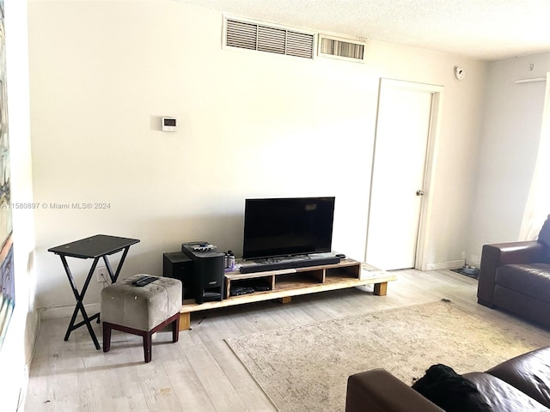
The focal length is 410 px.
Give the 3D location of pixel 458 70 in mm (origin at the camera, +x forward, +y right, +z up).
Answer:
(4695, 2099, 1548)

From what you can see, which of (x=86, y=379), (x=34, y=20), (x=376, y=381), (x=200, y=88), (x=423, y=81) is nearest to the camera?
(x=376, y=381)

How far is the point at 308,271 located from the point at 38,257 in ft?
7.32

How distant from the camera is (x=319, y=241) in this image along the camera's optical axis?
152 inches

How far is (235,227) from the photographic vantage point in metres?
3.76

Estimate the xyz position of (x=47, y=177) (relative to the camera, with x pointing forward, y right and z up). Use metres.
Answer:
(3.04, -1.68, 0.21)

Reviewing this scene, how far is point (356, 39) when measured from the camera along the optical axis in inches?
160

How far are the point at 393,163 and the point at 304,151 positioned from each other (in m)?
1.20

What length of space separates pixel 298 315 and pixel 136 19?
2699 millimetres

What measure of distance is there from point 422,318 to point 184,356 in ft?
6.61

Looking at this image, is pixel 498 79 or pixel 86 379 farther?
pixel 498 79

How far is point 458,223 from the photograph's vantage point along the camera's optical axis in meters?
5.12

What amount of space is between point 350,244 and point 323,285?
873mm

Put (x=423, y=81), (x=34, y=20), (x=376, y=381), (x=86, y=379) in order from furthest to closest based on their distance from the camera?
(x=423, y=81) → (x=34, y=20) → (x=86, y=379) → (x=376, y=381)

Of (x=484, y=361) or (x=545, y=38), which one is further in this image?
(x=545, y=38)

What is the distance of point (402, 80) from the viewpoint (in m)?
4.38

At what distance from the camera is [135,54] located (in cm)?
320

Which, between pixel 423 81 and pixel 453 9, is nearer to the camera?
pixel 453 9

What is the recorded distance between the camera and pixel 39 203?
3.05 meters

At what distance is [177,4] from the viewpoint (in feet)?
10.8

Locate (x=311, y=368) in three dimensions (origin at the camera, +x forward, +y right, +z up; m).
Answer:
(2.63, 0.23, -1.04)

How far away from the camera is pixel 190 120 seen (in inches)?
136

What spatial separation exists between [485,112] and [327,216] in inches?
105
